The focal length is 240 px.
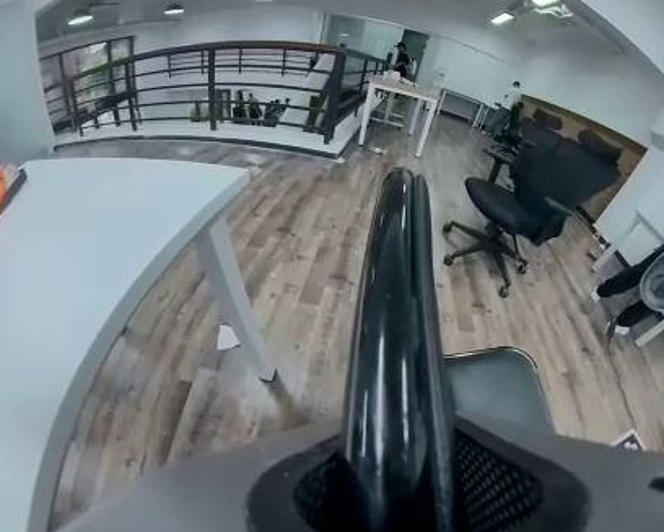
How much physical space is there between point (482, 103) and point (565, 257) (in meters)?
5.659

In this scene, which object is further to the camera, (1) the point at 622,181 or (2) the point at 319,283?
(1) the point at 622,181

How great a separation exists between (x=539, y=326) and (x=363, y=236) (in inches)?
49.52

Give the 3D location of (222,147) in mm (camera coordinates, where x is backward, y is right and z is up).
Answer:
(-2573, -1204, 1245)

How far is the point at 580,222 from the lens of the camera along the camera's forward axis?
236.8 centimetres

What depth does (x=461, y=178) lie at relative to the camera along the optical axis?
260.7 centimetres

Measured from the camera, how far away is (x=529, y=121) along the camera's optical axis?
1758 millimetres

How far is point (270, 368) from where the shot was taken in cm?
89.7

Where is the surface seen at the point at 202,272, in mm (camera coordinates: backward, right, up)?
(-1314, -685, -25)

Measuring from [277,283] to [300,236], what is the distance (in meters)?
0.389

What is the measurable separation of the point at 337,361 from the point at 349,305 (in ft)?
0.990

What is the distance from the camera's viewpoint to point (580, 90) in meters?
2.522

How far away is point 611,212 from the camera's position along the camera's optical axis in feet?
6.291

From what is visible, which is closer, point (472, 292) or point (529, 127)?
point (472, 292)

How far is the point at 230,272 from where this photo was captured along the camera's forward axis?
530 mm

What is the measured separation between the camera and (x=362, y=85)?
3.295m

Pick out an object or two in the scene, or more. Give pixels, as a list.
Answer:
- rounded frame tube (397, 327)

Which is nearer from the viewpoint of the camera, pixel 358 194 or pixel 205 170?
pixel 205 170
